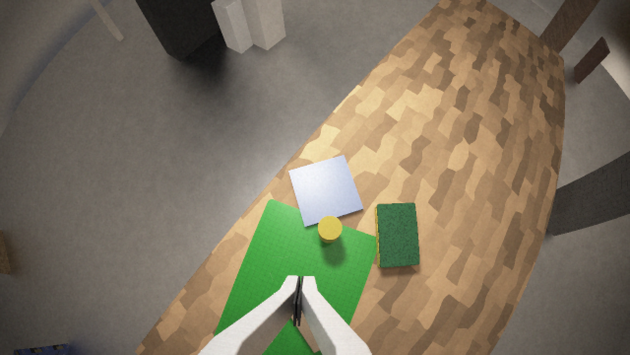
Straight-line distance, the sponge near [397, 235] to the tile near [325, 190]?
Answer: About 151 millimeters.
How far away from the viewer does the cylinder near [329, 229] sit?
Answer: Somewhere near 380 millimeters.
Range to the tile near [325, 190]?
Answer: About 459 millimeters from the camera.
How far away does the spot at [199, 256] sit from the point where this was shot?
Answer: 1111 millimeters from the camera.
